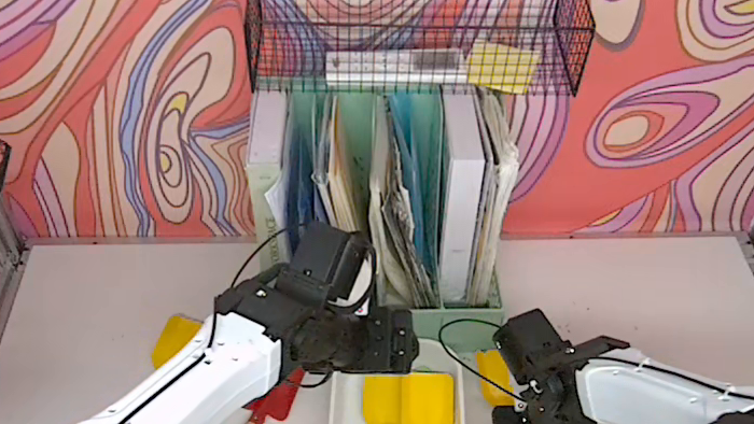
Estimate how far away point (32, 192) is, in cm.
119.6
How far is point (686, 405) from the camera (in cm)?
60.0
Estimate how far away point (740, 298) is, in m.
1.16
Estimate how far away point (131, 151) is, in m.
1.15
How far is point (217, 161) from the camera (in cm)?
115.9
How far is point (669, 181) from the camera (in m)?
1.20
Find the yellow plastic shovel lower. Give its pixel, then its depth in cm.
(494, 384), 82.7 cm
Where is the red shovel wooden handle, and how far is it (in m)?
(279, 405), 1.031 m
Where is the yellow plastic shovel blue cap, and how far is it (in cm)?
(177, 334), 109.1 cm
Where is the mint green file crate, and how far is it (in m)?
(413, 168), 0.981 m
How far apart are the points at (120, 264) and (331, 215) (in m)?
0.44
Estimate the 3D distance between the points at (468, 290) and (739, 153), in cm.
45.1
